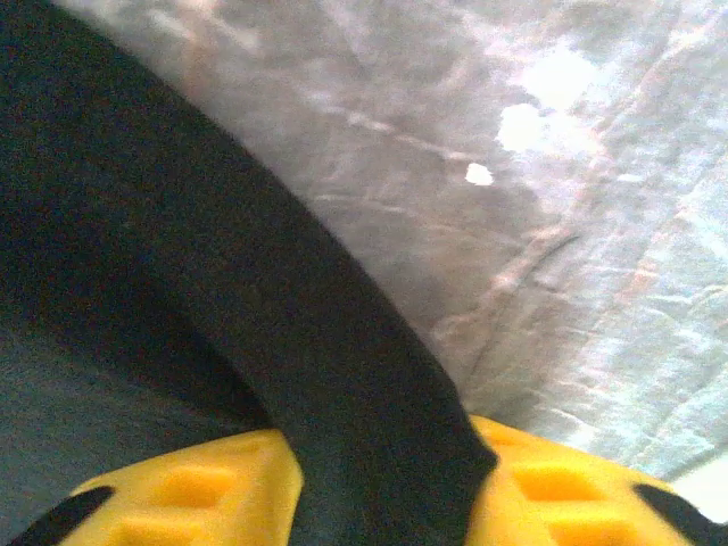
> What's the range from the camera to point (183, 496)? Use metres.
Roughly 0.070 metres.
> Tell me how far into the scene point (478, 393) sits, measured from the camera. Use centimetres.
Roughly 8.4 centimetres.
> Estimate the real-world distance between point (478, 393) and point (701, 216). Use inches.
They're about 1.8 inches apart.
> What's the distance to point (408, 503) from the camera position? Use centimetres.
7.1 centimetres from the camera.
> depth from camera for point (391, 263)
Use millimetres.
Maybe 68 millimetres.
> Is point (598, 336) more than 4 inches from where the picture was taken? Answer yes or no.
No.
